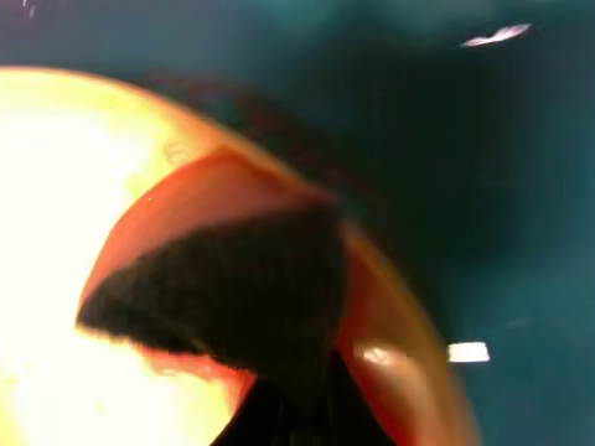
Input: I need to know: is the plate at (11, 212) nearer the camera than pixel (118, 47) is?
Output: no
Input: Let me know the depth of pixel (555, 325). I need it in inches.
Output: 3.5in
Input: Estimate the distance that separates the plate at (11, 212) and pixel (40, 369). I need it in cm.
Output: 5.4cm
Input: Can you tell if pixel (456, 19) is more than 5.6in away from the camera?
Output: no
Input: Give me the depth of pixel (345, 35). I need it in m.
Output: 0.082m
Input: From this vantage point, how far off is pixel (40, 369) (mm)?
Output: 132mm
